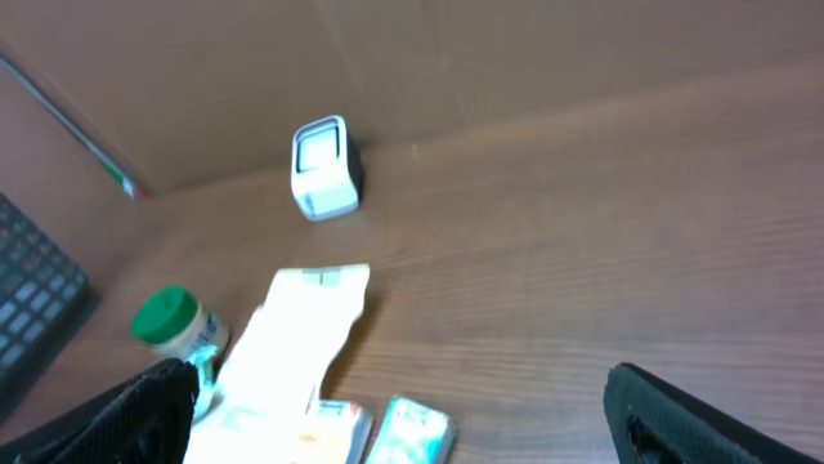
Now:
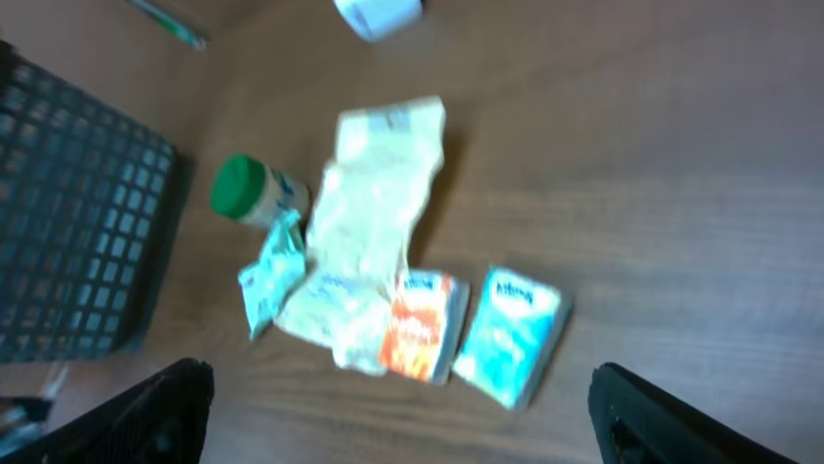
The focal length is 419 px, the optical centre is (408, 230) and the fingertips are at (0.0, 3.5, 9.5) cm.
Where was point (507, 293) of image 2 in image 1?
[406, 418]
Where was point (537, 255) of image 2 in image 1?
[430, 393]
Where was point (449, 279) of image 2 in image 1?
[357, 408]
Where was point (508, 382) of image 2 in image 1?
out of view
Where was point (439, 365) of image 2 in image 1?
out of view
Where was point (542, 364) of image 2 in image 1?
out of view
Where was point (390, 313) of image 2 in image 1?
[298, 438]
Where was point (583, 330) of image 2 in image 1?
[465, 453]
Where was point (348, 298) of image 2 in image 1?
[256, 424]
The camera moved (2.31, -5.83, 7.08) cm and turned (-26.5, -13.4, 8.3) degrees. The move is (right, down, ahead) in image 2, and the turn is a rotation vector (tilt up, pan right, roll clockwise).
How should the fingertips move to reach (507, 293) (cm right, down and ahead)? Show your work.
Match in image 1: (406, 418)
Lens distortion: small
Corrected for the turn = (406, 418) rotated by (26.5, 13.4, -8.3) degrees = (515, 207)
Disparity in y = 207 − 293 = -86 px
Pixels from centre = 207 − 230 = -23 px
Depth = (focal length × move down − pixels from centre × move ahead) / disparity = (419 × (-5.83) − (-23) × 7.08) / (-86) = (-2442.77 − (-162.84)) / (-86) = -2279.93 / (-86) = 26.5 cm
Right of the camera = (x − centre x) × depth / focal length = (507 − 408) × 26.5 / 419 = 6.3 cm
Down from the camera = (y − centre y) × depth / focal length = (293 − 230) × 26.5 / 419 = 4.0 cm
Offset = (right, down, depth) − fingertips = (6.3, 4.0, 26.5) − (0.0, 3.5, 9.5) = (6.3, 0.5, 17.0) cm
Between the fingers? no
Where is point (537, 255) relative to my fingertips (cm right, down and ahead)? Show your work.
Match in image 1: (430, 393)
Lens distortion: small
Corrected for the turn = (430, 393) rotated by (26.5, 13.4, -8.3) degrees = (537, 182)
Disparity in y = 182 − 255 = -73 px
Pixels from centre = 182 − 230 = -48 px
Depth = (focal length × move down − pixels from centre × move ahead) / disparity = (419 × (-5.83) − (-48) × 7.08) / (-73) = (-2442.77 − (-339.84)) / (-73) = -2102.93 / (-73) = 28.8 cm
Right of the camera = (x − centre x) × depth / focal length = (537 − 408) × 28.8 / 419 = 8.9 cm
Down from the camera = (y − centre y) × depth / focal length = (255 − 230) × 28.8 / 419 = 1.7 cm
Offset = (right, down, depth) − fingertips = (8.9, 1.7, 28.8) − (0.0, 3.5, 9.5) = (8.9, -1.8, 19.3) cm
Between the fingers? no
